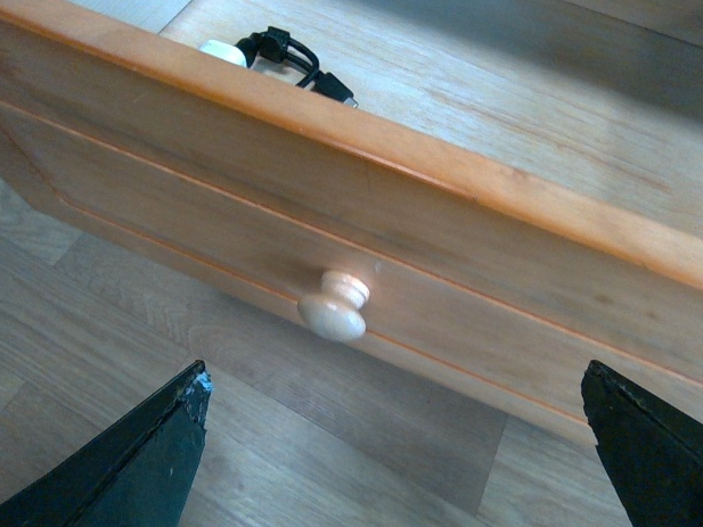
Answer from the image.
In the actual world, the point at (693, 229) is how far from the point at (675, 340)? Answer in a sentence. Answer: The estimated distance from the point at (675, 340) to the point at (693, 229) is 0.159 m.
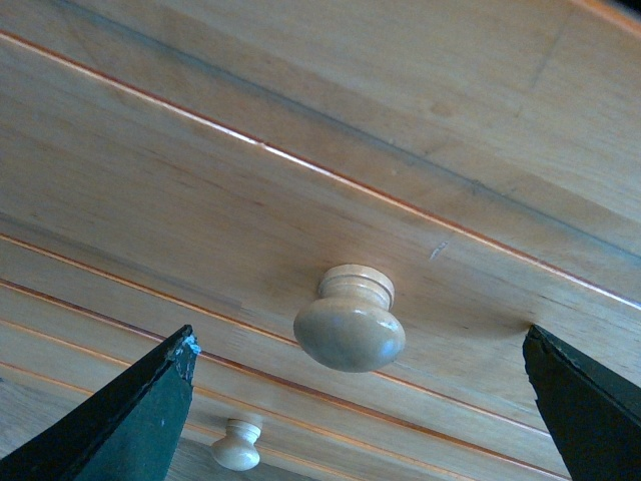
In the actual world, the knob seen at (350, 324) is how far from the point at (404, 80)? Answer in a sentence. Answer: The estimated distance from the point at (404, 80) to the knob seen at (350, 324) is 0.047 m.
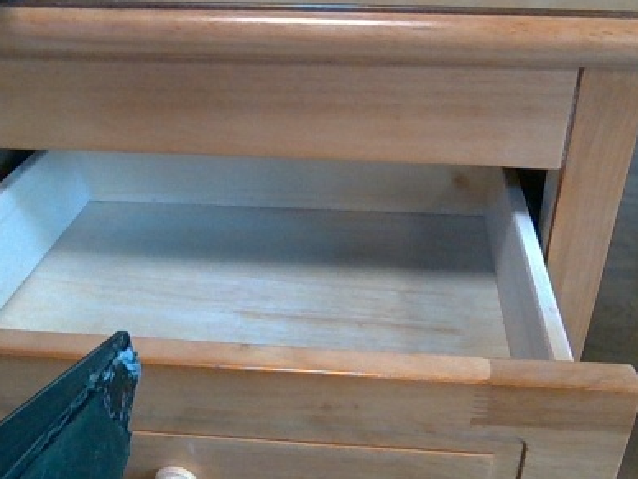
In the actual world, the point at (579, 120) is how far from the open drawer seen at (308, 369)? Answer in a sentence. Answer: The estimated distance from the open drawer seen at (308, 369) to the point at (579, 120) is 0.209 m.
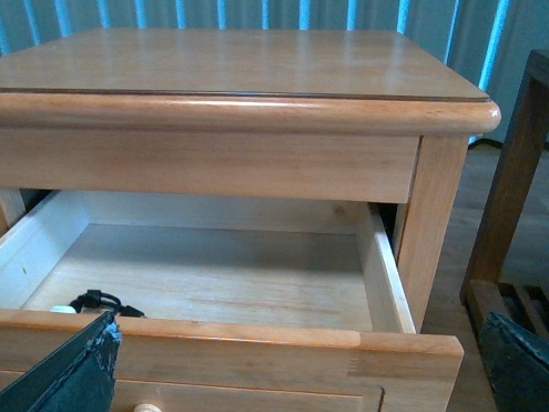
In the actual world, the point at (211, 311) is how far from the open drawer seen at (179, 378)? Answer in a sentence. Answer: The estimated distance from the open drawer seen at (179, 378) to the point at (211, 311) is 0.156 m.
